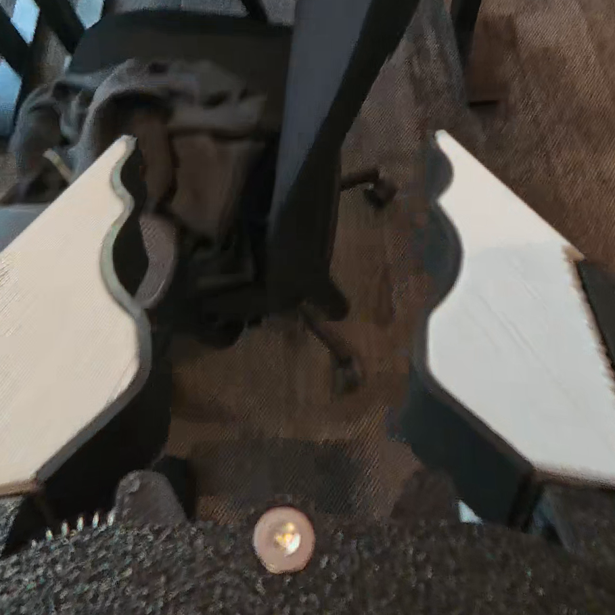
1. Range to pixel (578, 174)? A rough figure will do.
It's 1.2 m away.
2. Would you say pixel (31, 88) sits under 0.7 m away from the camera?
no
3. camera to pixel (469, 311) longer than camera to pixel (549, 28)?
no
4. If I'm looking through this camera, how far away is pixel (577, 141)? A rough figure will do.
It's about 1.2 m away.
